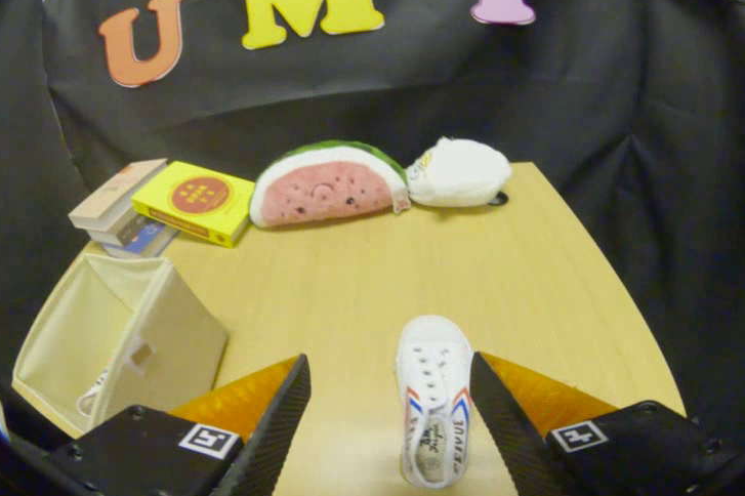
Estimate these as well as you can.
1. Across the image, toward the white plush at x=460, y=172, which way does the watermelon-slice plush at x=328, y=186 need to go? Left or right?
Right.
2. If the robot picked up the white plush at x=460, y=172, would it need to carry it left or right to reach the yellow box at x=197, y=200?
Left.
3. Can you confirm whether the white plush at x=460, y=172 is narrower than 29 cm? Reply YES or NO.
YES.
